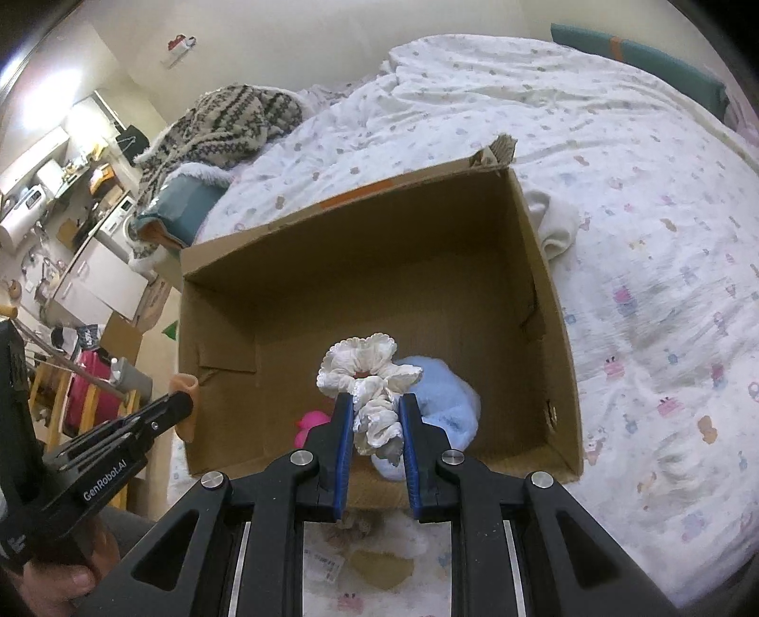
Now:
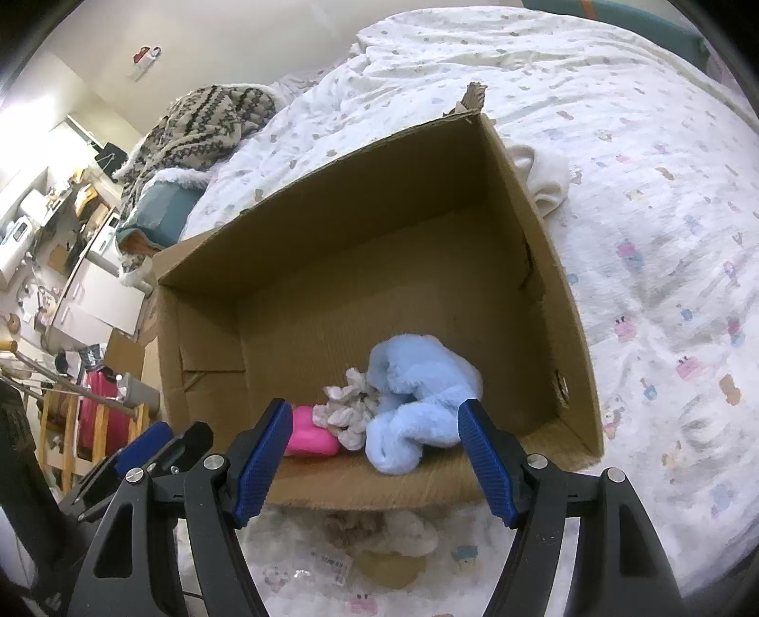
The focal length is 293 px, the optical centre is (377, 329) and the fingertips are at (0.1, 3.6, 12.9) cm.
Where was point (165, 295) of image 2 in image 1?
[188, 291]
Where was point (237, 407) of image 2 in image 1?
[247, 407]
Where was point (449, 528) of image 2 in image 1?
[439, 535]
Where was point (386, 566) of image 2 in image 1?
[379, 566]
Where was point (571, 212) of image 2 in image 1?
[576, 257]
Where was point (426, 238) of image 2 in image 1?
[443, 270]
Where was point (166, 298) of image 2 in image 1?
[189, 293]
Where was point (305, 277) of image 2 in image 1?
[325, 292]
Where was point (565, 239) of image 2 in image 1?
[567, 282]
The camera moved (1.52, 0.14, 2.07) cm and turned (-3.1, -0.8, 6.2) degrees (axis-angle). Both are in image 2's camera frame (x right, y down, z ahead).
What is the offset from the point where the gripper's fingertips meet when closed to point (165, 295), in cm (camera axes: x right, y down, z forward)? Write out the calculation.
Match in image 1: (188, 291)
Lens distortion: too large to triangulate
Depth ~ 21.1 cm
Right of the camera ~ -19.1 cm
Down from the camera ~ -3.0 cm
Offset = (right, down, depth) - fingertips = (-19.1, -3.0, 21.1) - (0.1, 3.6, 12.9) = (-19.2, -6.6, 8.2) cm
Between the fingers? no
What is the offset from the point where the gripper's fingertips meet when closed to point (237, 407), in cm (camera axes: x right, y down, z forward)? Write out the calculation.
Match in image 1: (247, 407)
Lens distortion: too large to triangulate
Depth ~ 26.2 cm
Right of the camera ~ -14.1 cm
Down from the camera ~ 7.9 cm
Offset = (right, down, depth) - fingertips = (-14.1, 7.9, 26.2) - (0.1, 3.6, 12.9) = (-14.2, 4.3, 13.3) cm
Between the fingers? no
